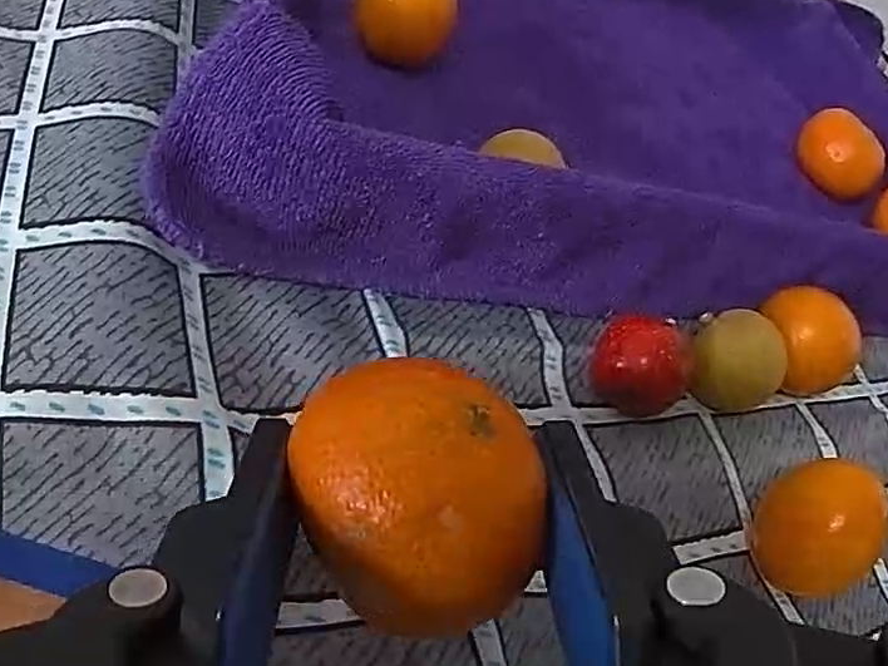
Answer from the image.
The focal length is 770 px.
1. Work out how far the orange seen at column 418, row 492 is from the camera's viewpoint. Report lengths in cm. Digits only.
9.2
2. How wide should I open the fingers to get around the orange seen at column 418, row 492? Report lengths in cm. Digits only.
3.3
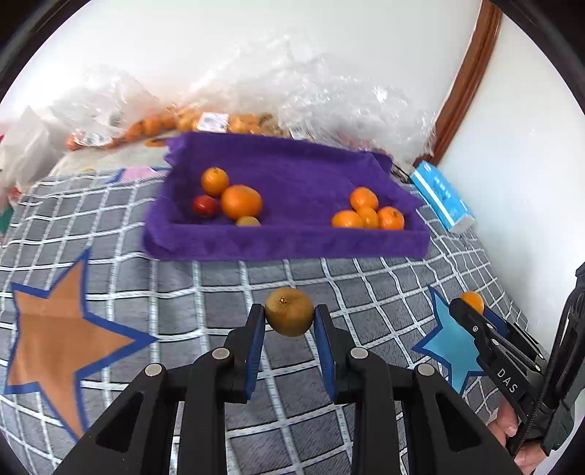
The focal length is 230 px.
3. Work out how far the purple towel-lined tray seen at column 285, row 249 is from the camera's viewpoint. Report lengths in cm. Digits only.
20.7
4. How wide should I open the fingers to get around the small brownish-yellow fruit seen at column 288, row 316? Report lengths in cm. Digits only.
2.7
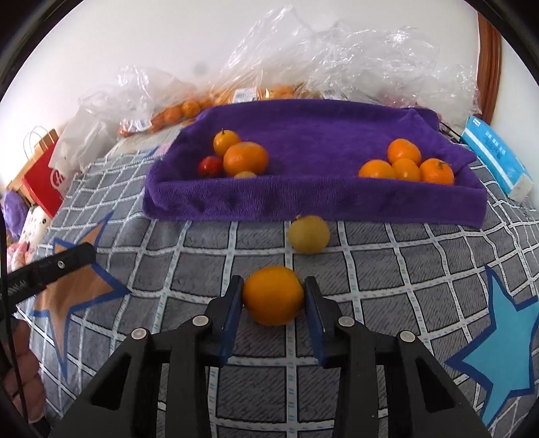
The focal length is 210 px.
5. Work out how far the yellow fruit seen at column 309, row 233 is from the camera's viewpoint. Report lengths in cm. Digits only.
13.2
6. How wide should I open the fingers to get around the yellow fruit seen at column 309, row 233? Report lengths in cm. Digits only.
2.8
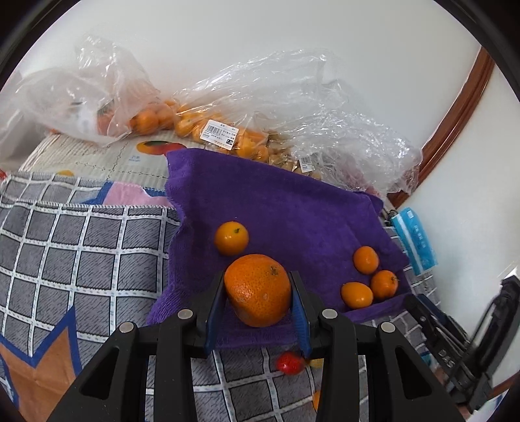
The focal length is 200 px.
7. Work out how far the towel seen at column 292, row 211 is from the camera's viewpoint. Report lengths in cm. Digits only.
27.2
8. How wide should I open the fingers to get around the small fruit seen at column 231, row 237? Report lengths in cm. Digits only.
3.0
